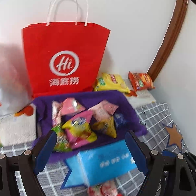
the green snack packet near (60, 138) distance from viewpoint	205 mm.
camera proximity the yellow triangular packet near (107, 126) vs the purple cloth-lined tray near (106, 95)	The yellow triangular packet.
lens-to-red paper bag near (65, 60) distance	257 mm.
